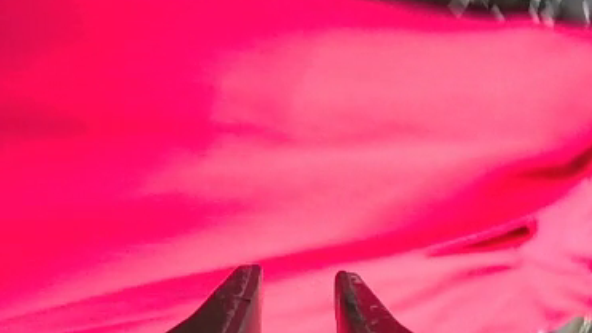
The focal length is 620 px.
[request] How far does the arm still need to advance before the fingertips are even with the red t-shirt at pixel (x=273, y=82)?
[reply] 6.0 cm
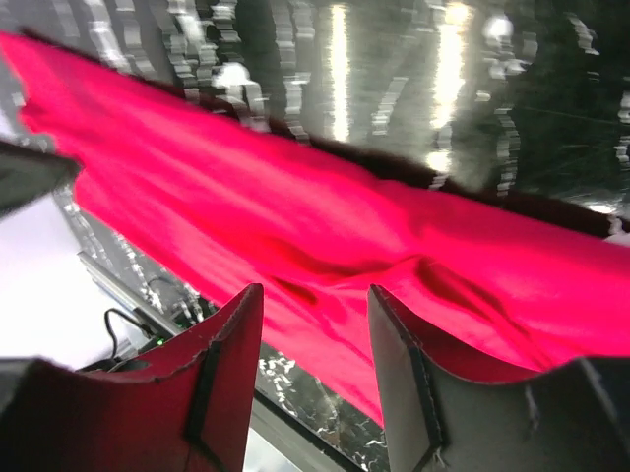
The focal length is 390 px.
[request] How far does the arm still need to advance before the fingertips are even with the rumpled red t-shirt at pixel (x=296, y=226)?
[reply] 7.2 cm
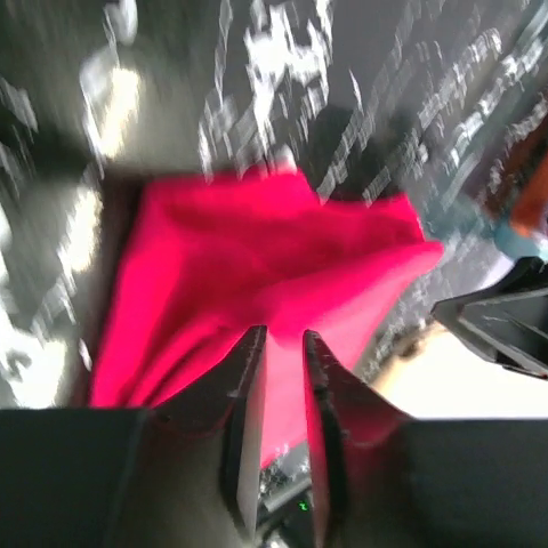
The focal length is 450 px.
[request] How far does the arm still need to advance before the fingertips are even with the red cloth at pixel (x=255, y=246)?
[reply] 6.2 cm
